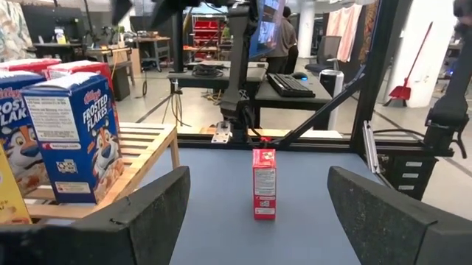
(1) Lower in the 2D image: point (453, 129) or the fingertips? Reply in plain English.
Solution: In the 2D image, the fingertips appear lower than point (453, 129).
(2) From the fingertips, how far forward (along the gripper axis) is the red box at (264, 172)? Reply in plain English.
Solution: Around 10.6 inches to go.
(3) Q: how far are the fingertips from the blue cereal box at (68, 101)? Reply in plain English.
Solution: 7.3 inches.
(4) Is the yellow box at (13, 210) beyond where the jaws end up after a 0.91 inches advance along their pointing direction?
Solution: Yes.
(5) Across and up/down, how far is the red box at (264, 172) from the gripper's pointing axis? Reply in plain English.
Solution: The gripper should go 1.4 inches right and 5.8 inches down.
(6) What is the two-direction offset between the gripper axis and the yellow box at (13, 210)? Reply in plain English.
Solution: Move 6.9 inches left and 2.3 inches down.
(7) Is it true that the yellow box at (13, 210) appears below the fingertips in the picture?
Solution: Yes.
